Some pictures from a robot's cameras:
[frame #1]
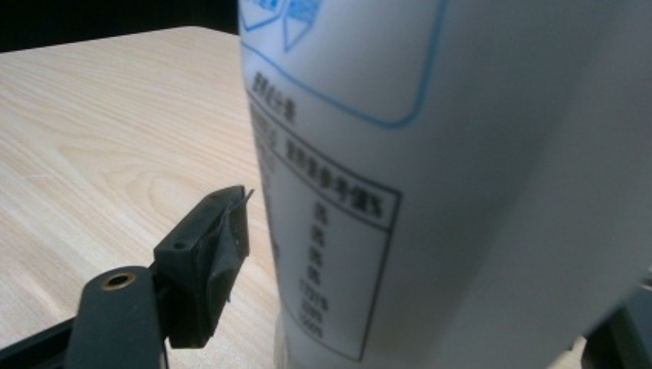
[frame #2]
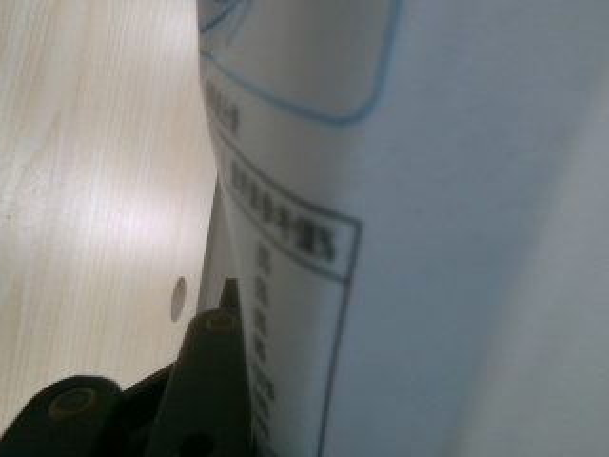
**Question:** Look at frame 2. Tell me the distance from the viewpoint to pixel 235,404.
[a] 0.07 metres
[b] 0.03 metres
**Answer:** a

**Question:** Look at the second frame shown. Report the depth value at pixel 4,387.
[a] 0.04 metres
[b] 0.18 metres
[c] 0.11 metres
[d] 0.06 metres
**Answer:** b

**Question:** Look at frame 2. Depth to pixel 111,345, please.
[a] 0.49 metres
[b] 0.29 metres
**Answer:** b

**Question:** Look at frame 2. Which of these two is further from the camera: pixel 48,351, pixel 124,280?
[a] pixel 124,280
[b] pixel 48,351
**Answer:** a

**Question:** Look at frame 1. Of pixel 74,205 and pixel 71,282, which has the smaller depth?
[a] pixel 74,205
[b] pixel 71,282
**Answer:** b

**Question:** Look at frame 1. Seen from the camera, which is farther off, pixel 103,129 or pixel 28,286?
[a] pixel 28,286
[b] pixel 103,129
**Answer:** b

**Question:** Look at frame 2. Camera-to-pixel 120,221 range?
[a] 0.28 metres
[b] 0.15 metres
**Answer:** a

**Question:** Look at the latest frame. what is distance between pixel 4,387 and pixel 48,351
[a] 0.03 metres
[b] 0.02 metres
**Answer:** a

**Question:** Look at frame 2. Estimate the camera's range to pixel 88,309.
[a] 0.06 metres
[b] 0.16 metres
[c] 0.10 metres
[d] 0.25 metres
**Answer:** d

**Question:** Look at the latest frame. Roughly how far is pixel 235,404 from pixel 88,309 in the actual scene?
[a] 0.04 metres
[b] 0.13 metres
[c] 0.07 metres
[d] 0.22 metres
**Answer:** d

